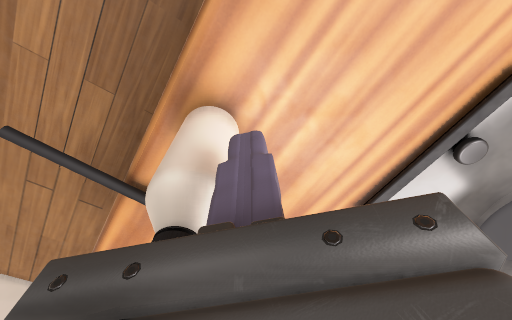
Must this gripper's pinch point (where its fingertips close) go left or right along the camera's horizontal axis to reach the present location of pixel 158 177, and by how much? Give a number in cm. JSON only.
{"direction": "left", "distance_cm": 6.6}

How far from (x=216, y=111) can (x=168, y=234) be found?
15.9 cm

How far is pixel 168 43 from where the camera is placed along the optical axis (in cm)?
104.9

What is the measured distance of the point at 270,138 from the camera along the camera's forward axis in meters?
0.313

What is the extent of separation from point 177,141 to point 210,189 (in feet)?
0.226

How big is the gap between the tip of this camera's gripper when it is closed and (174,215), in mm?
66

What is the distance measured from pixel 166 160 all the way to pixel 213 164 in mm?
38

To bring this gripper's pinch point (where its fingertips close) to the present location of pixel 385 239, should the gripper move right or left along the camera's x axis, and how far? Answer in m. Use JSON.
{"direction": "right", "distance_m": 0.033}

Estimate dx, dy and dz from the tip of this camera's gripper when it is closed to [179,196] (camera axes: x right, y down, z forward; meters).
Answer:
(-0.047, 0.033, 0.013)

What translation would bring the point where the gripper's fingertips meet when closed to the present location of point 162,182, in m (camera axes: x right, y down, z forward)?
(-0.061, 0.024, 0.021)

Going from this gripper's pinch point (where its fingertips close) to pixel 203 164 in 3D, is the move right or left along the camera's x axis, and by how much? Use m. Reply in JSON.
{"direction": "left", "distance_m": 0.035}

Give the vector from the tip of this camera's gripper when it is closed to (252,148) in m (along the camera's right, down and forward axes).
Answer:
(0.002, 0.002, -0.024)

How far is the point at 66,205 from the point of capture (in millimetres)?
1512

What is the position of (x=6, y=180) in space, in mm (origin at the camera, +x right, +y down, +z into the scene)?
(-1411, 116, 1404)

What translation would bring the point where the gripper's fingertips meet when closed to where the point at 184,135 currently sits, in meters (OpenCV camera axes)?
(-0.061, -0.014, 0.072)

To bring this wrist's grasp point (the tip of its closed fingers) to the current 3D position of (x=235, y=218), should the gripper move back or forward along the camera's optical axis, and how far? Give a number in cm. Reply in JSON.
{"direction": "back", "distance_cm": 6.3}

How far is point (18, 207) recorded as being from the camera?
1512 mm

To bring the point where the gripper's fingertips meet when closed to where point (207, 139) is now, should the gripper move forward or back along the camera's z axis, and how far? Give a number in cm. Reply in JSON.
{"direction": "forward", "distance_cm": 6.5}

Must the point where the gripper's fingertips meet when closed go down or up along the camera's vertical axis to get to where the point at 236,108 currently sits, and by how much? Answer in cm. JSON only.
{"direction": "up", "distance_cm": 5.2}

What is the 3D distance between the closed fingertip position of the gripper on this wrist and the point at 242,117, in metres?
0.151
